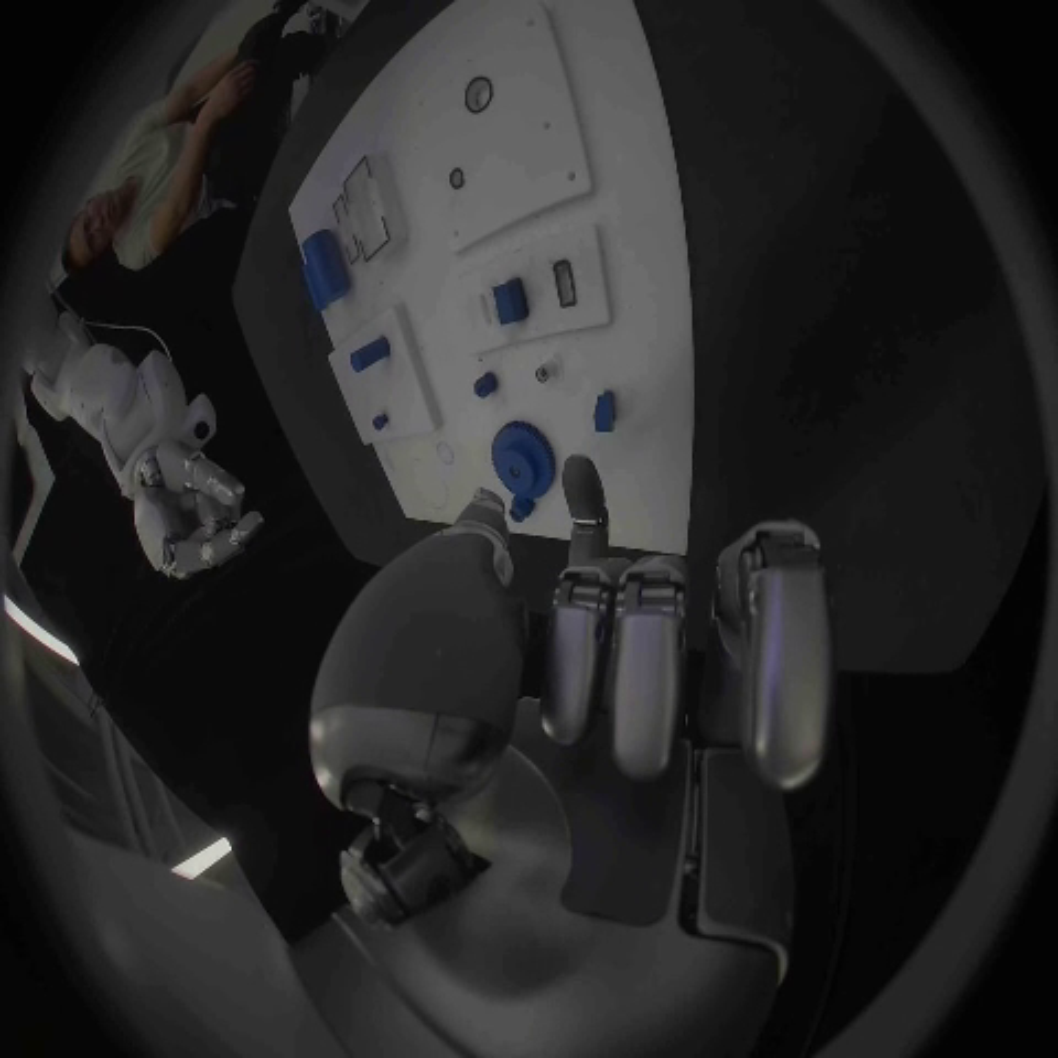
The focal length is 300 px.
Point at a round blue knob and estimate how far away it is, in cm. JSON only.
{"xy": [521, 463], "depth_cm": 24.9}
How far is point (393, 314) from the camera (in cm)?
22.8
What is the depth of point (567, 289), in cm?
16.6
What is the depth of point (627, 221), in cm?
13.4
